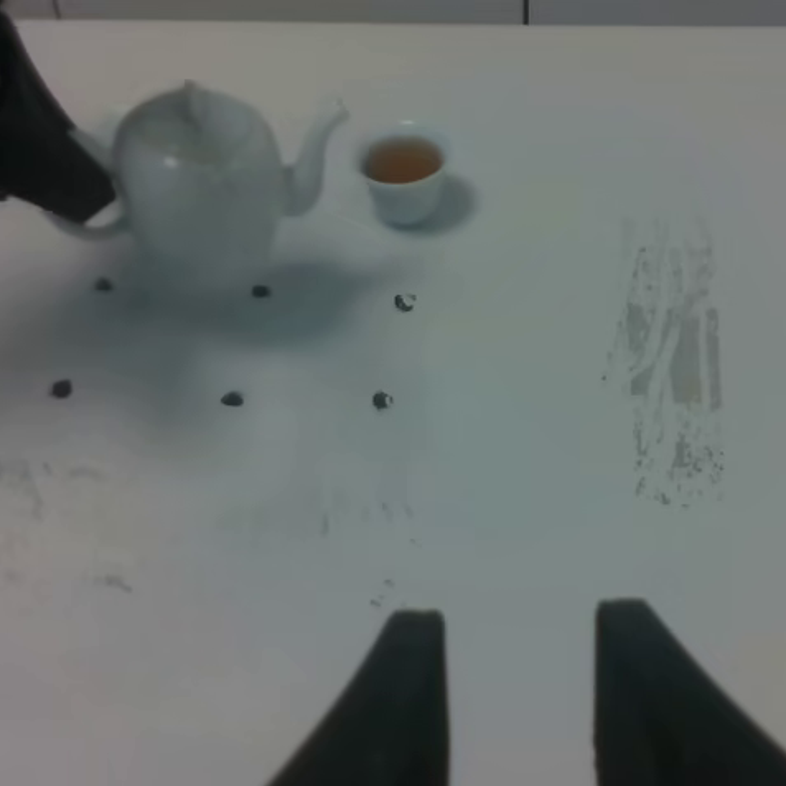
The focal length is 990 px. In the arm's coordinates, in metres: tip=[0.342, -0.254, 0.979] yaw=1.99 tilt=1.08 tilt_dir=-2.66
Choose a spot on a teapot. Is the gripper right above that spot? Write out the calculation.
Teapot: at (203, 163)
Where the gripper would land: below the image
Gap right in the image ≈ -0.135 m
Gap up in the image ≈ 0.293 m
Image right, in the arm's axes = (cos(yaw), sin(yaw)) = (cos(1.99), sin(1.99)) = (-0.407, 0.913)
Image up, in the arm's axes = (-sin(yaw), cos(yaw)) = (-0.913, -0.407)
Move = gap right · image right + gap up · image up = -0.135 · (-0.407, 0.913) + 0.293 · (-0.913, -0.407) = (-0.213, -0.243) m
Goal = tip + move = (0.342, -0.254) + (-0.213, -0.243) = (0.129, -0.497) m
Length of the move = √((-0.213)² + (-0.243)²) = 0.323 m
Lined up (within 0.02 m)? 0.323 ≥ 0.02, so no
